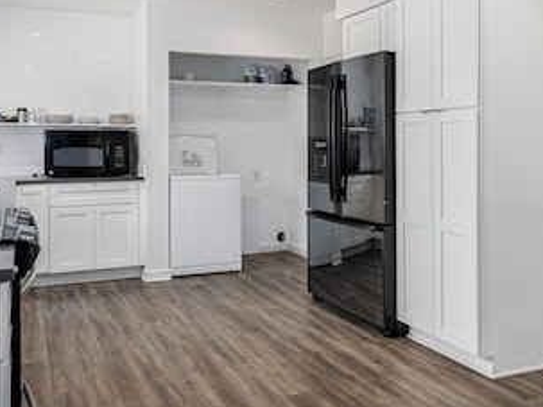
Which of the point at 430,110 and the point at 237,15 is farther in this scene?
the point at 237,15

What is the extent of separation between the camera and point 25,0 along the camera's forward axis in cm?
446

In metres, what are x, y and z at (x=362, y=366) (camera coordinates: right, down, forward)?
(0.47, 0.86, 3.13)

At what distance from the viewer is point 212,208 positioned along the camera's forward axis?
4.97 m

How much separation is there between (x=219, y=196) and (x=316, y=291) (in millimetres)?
1311

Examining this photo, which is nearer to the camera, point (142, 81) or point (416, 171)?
point (416, 171)

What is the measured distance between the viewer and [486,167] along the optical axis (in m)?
2.96

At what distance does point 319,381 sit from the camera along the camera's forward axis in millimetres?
2932

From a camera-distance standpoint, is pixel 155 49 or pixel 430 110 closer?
pixel 430 110

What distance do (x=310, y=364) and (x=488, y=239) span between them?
3.78 ft

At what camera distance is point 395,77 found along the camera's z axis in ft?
11.4

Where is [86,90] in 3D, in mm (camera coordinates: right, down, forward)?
(-1805, -1103, 5056)

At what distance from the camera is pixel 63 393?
266 centimetres

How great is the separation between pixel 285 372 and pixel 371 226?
1107mm

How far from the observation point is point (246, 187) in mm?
5839

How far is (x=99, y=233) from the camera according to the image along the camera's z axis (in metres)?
4.67

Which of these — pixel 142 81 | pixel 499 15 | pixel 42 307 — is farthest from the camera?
pixel 142 81

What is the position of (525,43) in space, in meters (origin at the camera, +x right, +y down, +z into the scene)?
(1.33, -0.86, 2.99)

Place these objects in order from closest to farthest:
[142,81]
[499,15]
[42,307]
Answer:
1. [499,15]
2. [42,307]
3. [142,81]

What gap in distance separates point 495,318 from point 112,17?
419cm

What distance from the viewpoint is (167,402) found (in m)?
2.64

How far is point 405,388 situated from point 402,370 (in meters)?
0.21

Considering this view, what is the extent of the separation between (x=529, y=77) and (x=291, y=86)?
3002mm
